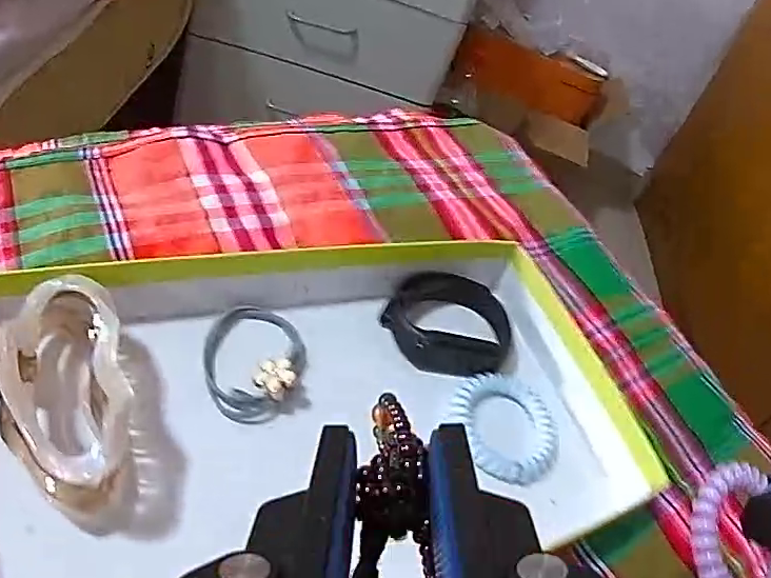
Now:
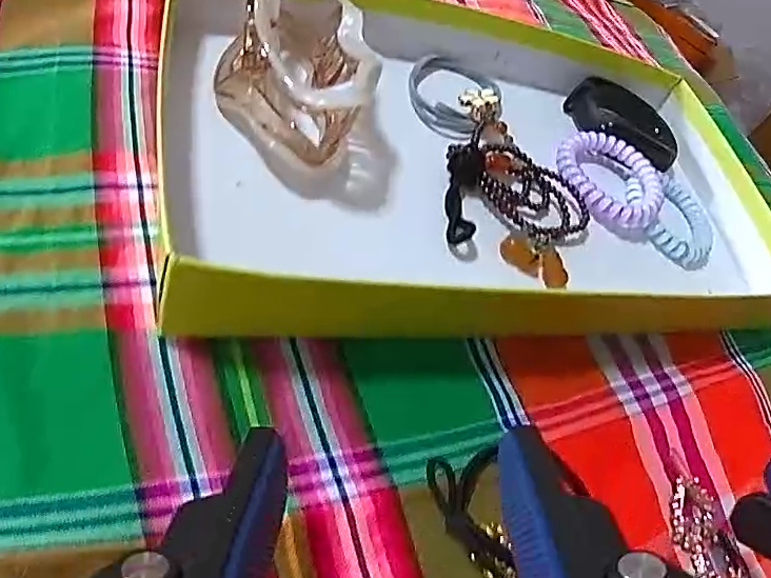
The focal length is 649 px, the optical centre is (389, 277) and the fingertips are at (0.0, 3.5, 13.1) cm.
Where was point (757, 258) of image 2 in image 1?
[610, 447]
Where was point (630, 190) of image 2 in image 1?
[455, 412]
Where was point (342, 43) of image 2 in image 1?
[97, 371]
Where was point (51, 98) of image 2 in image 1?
out of view
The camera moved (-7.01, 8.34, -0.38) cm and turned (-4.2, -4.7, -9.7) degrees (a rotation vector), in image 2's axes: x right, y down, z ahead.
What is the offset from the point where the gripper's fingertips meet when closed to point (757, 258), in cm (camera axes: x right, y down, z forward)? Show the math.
In image 1: (610, 447)
Lens distortion: too large to triangulate
Depth by eye ≈ 28.9 cm
Right of the camera ≈ 18.6 cm
Down from the camera ≈ -1.0 cm
Offset = (right, down, depth) - fingertips = (18.6, -1.0, 28.9) - (0.0, 3.5, 13.1) = (18.6, -4.5, 15.8) cm
Would closing now pinch that exact spot? no
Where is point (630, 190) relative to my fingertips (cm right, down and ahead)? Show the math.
In image 1: (455, 412)
Lens distortion: small
Corrected for the turn = (455, 412) rotated by (4.2, 4.7, 9.7) degrees = (488, 378)
Shift in y = 378 - 190 = 188 px
Pixels from centre = 378 - 277 = 101 px
Depth = (focal length × move down - pixels from centre × move ahead) / shift = (649 × 8.34 - 101 × (-0.38)) / 188 = (5412.66 - (-38.38)) / 188 = 5451.04 / 188 = 29.0 cm
Right of the camera ≈ 11.4 cm
Down from the camera ≈ -4.1 cm
Offset = (right, down, depth) - fingertips = (11.4, -4.1, 29.0) - (0.0, 3.5, 13.1) = (11.4, -7.6, 15.9) cm
Would closing now pinch that exact spot? no
